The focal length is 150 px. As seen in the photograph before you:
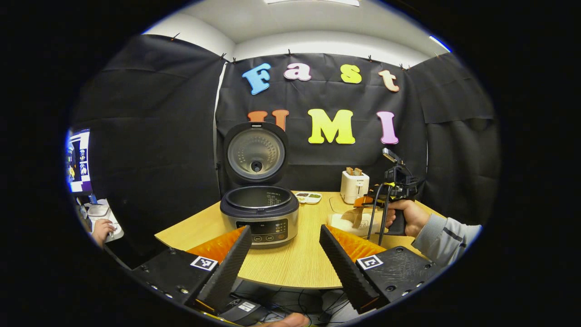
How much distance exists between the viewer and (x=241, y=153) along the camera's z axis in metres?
0.495

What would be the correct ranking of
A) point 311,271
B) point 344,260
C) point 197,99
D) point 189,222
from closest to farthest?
point 344,260
point 311,271
point 189,222
point 197,99

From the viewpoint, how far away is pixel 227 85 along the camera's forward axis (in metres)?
1.013

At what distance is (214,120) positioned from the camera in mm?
1059

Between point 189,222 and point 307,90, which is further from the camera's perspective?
point 307,90

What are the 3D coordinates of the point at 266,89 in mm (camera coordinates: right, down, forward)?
(-183, -684, 1012)

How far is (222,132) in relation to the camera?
3.432 feet

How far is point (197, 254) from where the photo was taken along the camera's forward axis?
7.3 centimetres

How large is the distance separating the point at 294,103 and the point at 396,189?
0.972 metres

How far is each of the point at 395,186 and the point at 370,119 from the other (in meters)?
0.892

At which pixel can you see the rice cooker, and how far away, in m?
(259, 217), 0.306 m

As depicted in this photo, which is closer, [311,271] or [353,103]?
[311,271]

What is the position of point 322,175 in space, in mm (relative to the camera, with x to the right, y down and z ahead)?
(238, 82, 997)

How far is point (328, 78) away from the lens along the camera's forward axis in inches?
36.97

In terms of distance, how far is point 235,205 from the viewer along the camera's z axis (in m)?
0.332

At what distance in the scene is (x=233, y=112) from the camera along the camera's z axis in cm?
103.7

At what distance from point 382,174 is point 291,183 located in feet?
2.258

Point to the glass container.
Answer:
(352, 223)

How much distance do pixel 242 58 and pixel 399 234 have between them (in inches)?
69.70
